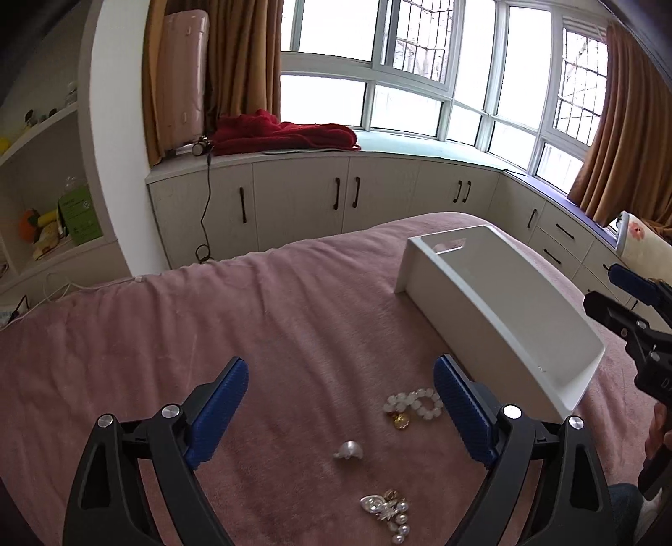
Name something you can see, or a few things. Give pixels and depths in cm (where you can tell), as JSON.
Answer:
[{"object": "pink suitcase", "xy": [180, 79]}, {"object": "red blanket", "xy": [285, 131], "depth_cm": 77.6}, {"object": "white bead bracelet", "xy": [413, 405]}, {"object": "silver ring", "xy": [348, 450]}, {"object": "pearl brooch", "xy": [387, 512]}]

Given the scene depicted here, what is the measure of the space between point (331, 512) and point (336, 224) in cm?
97.3

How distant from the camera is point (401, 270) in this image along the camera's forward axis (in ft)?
1.177

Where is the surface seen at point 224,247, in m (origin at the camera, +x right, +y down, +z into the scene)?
(-0.415, -0.155, 0.870)

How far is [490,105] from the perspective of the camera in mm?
1500

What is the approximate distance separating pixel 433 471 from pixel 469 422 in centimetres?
19.8

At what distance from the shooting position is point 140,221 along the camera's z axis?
53.5 centimetres

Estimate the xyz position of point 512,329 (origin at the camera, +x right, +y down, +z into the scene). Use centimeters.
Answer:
(28.2, 6.4, 34.8)

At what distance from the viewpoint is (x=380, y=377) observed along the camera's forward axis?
28.6cm

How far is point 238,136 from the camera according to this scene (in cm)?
76.1

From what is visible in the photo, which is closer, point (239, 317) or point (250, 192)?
point (239, 317)

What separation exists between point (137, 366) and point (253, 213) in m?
0.694

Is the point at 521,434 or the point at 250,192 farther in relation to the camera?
the point at 250,192

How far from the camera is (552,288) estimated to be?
10.99 inches

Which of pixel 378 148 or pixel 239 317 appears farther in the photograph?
pixel 378 148

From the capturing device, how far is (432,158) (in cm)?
99.3

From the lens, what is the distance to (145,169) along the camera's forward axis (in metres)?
0.572

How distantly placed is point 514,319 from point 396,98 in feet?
5.358
